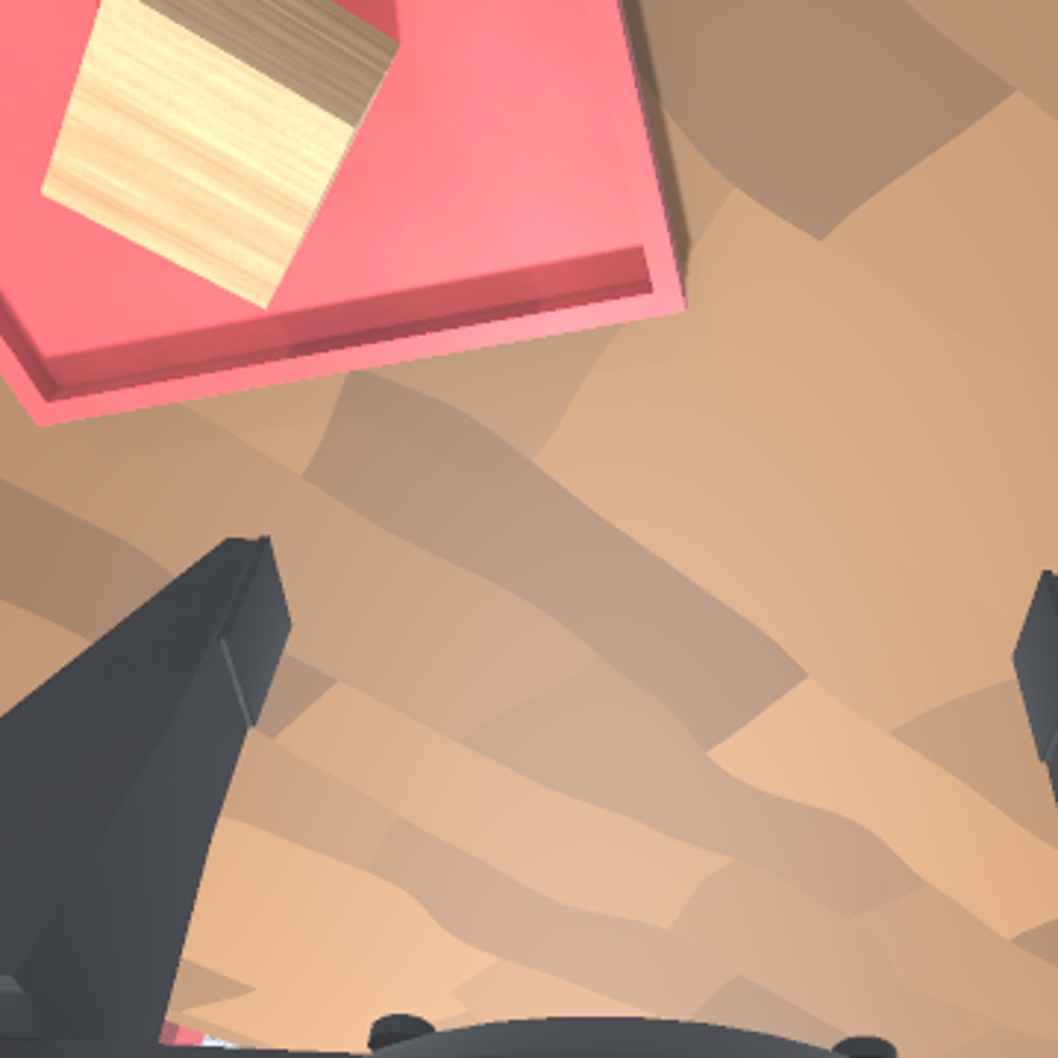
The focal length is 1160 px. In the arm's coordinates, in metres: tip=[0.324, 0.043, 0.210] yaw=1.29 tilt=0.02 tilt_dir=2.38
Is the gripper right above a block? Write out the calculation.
Block: pixel (216, 127)
Going straight down, the gripper lands at: (668, 129)
Offset right in the picture: about -0.086 m
Offset up in the picture: about 0.017 m
Picture right, in the arm's axes = (cos(yaw), sin(yaw)) = (cos(1.29), sin(1.29)) = (0.277, 0.961)
Picture up, in the arm's axes = (-sin(yaw), cos(yaw)) = (-0.961, 0.277)
Move = offset right * picture right + offset up * picture up = -0.086 * (0.277, 0.961) + 0.017 * (-0.961, 0.277) = (-0.040, -0.078) m
New position = tip + move = (0.324, 0.043) + (-0.040, -0.078) = (0.284, -0.035) m
Distance to move = sqrt((-0.040)^2 + (-0.078)^2) = 0.088 m
Lined up (within 0.02 m)? 0.088 >= 0.02, so no
